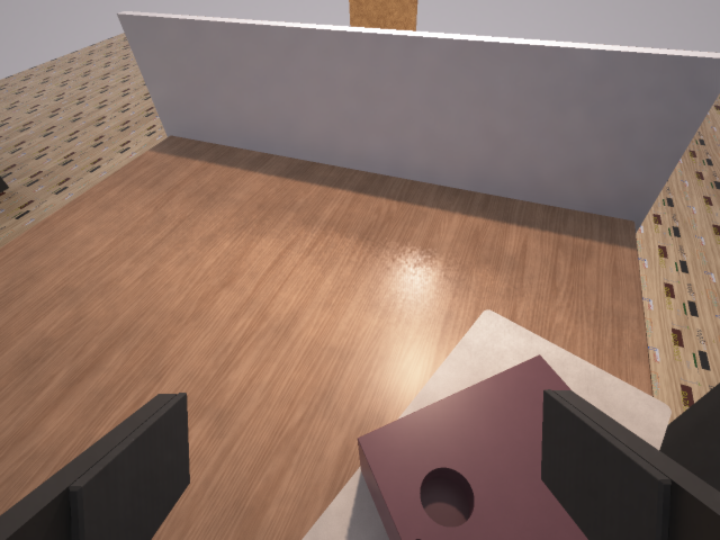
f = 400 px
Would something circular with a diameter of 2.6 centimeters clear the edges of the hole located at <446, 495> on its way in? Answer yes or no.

yes

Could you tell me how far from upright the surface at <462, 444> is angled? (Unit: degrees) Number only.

90

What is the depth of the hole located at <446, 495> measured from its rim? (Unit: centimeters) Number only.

2.5

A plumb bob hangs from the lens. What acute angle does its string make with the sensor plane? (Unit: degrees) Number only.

45

